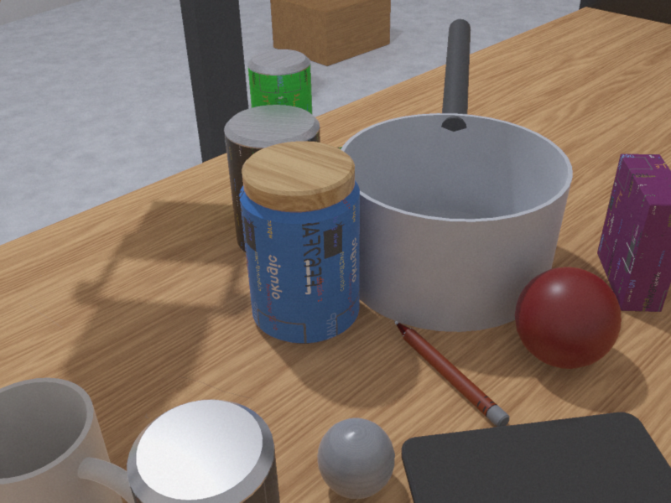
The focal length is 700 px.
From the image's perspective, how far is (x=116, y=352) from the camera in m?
0.492

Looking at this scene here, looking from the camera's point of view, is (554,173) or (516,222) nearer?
(516,222)

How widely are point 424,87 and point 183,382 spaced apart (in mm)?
555

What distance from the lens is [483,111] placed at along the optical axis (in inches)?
32.39

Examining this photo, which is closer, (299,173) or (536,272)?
(299,173)

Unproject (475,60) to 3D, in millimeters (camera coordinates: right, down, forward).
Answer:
(191, -262, 963)

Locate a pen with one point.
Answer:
(455, 376)

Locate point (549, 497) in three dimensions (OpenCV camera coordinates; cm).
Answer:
(11.6, 13.3, 37.9)

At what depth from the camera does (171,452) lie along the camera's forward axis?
0.825 feet

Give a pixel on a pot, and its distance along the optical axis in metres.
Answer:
(455, 184), 0.617 metres

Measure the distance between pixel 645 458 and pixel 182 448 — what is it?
278 mm

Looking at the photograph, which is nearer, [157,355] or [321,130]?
[157,355]

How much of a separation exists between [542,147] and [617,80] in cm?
42.4

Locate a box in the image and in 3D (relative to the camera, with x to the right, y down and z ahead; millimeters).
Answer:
(638, 233), at (210, -12, 487)

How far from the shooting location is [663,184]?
0.488 meters

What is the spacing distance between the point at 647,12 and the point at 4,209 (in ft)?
5.519

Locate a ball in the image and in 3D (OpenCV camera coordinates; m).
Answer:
(568, 318), at (0.143, 0.041, 0.432)

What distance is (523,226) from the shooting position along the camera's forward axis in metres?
0.460

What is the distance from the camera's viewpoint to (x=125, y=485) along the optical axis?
0.323m

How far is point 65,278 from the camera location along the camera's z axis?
1.851 feet

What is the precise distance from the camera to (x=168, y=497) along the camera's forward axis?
23.6cm
